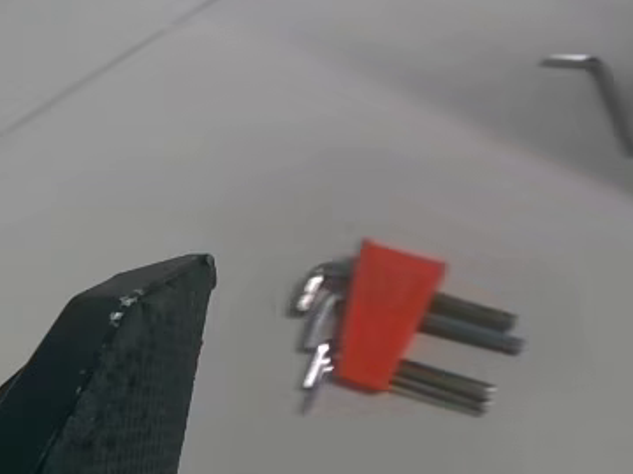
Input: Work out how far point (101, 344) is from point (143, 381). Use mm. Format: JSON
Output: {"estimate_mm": 9}
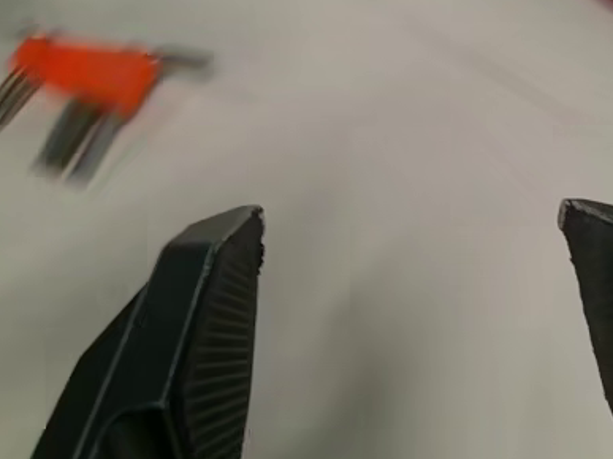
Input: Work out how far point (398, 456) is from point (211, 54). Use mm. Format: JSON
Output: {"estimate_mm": 184}
